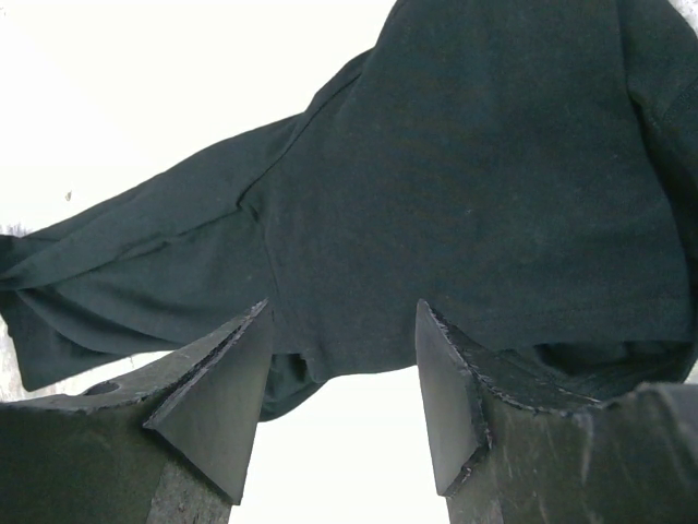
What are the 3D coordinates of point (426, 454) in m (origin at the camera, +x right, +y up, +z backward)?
(0.045, -0.127, -0.278)

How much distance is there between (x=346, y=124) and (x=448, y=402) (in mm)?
185

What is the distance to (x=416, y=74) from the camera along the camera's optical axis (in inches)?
8.86

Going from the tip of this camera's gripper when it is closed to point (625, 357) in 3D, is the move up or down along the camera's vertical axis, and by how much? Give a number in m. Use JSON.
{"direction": "down", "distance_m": 0.030}

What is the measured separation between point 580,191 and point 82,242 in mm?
381

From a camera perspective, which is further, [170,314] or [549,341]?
[170,314]

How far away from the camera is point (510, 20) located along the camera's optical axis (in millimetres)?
206

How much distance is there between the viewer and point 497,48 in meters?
0.211

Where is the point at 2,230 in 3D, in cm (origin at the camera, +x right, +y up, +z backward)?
(-41.1, 3.4, -49.0)

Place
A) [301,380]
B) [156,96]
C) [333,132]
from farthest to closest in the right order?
1. [156,96]
2. [301,380]
3. [333,132]

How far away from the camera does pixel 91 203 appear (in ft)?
1.336

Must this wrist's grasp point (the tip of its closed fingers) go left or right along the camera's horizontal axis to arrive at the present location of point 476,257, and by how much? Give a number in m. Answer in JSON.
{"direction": "right", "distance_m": 0.065}

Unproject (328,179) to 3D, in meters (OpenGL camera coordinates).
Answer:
(-0.017, 0.046, -0.246)

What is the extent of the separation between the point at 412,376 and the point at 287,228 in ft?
0.403

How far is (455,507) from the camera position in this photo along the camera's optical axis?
0.285 ft

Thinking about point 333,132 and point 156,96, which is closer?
point 333,132

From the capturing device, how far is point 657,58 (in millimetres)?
181

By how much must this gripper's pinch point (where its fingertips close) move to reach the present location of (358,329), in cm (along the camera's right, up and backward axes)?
(0.6, -2.0, -9.1)

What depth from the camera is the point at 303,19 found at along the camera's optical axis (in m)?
0.280

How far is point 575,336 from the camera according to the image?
8.34 inches

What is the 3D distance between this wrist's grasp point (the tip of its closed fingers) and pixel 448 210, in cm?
9.9

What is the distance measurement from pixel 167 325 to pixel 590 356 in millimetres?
290

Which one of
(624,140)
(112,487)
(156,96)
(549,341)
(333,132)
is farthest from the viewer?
(156,96)

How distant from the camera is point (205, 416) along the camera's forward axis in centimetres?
8.6

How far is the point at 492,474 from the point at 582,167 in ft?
0.581

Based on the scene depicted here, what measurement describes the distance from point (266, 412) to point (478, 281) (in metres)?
0.204

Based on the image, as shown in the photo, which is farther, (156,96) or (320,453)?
(156,96)
